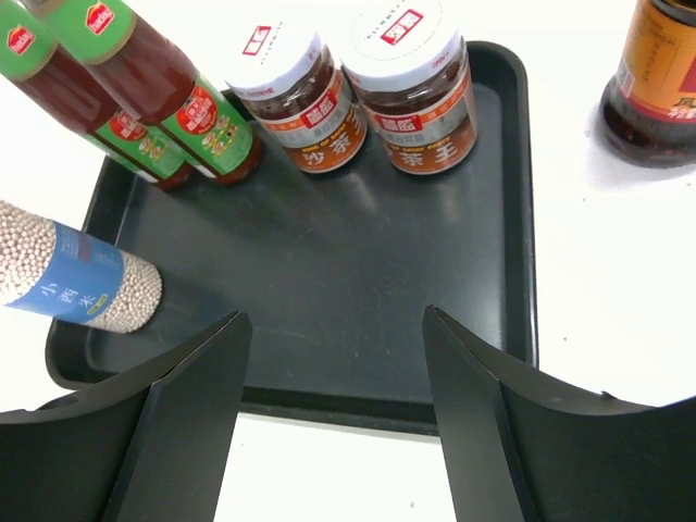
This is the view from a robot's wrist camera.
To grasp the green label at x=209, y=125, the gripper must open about 4 cm.
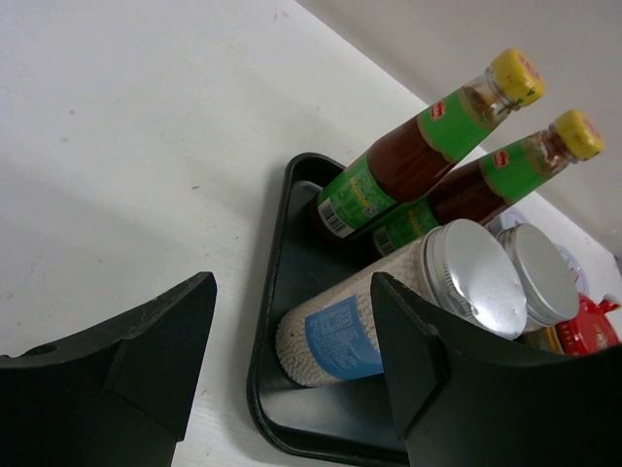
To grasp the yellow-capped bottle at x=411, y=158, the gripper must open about 4 cm.
